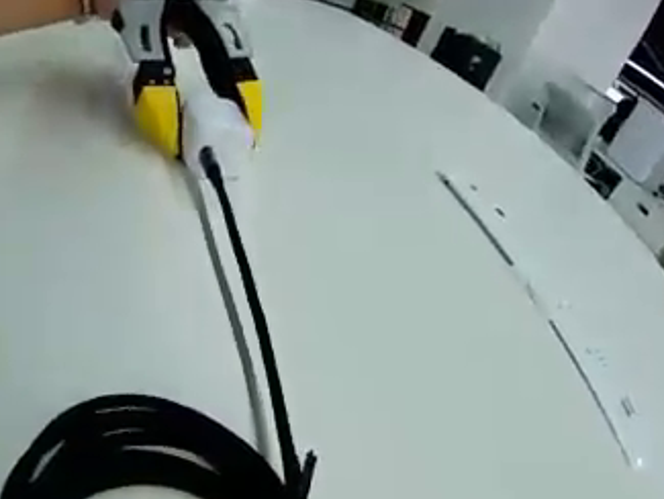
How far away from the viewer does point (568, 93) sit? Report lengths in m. 2.215 metres
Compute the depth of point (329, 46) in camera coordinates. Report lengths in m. 0.789 metres
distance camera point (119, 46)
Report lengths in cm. 43.0 centimetres
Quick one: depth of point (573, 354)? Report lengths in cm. 26.7 centimetres
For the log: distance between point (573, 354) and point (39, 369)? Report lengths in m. 0.313 metres
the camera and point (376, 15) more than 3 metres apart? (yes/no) yes
